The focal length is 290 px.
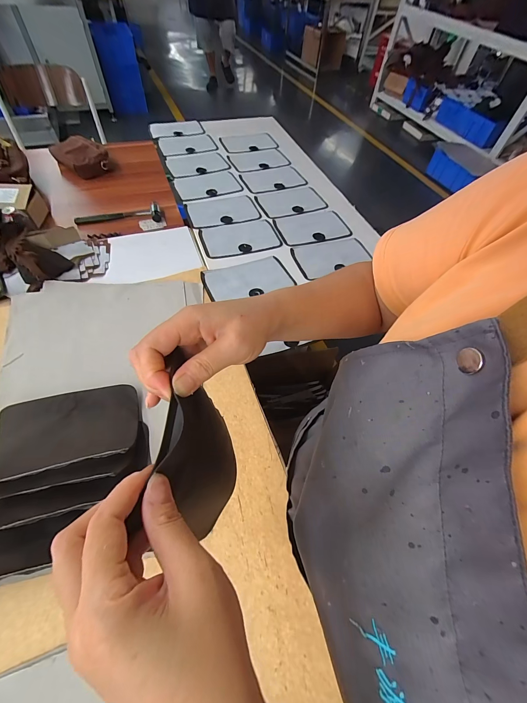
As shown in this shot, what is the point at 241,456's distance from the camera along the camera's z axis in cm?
50.5

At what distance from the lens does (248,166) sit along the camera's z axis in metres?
1.048

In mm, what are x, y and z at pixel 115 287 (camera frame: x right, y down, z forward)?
(-355, -154, 685)

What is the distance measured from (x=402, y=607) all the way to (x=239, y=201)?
0.990 metres

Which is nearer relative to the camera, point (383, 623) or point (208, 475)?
point (383, 623)

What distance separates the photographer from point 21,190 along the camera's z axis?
756mm

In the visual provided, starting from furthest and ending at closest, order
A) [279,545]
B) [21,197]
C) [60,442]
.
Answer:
[21,197]
[60,442]
[279,545]

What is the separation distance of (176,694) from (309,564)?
0.130 meters

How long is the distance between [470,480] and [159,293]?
68.2 cm

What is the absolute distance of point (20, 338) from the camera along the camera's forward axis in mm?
594

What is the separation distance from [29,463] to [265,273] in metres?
0.610

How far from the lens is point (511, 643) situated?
0.109 metres

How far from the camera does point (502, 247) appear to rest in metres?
0.172

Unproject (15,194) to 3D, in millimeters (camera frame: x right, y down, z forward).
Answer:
(-652, -412, 751)

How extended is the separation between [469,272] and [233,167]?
41.82 inches

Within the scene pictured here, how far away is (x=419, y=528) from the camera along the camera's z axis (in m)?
0.152

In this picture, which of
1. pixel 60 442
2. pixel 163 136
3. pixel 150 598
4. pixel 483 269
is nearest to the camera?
pixel 150 598

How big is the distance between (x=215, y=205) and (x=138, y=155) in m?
0.403

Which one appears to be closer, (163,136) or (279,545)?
(279,545)

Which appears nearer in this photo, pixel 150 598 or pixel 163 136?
pixel 150 598

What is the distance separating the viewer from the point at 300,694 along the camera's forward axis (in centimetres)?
35.3

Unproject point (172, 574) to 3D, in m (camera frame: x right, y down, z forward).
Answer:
(-0.043, 0.105, 0.135)

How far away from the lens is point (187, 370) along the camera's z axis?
0.197 metres
